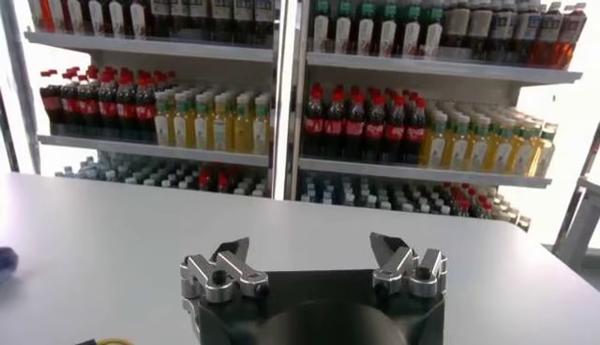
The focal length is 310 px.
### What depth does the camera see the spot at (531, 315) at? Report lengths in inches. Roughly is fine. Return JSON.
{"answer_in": 14}

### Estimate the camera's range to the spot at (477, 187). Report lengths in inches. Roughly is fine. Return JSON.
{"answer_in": 51}

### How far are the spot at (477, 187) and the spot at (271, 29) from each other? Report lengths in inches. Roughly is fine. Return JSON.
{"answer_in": 41}

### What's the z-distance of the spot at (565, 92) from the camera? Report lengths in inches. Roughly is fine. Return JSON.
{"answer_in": 47}

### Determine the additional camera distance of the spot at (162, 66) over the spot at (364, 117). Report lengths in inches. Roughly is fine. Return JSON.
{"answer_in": 12}

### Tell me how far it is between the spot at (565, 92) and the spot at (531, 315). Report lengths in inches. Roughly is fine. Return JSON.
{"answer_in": 49}

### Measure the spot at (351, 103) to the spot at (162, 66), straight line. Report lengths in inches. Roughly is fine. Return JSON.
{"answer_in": 35}

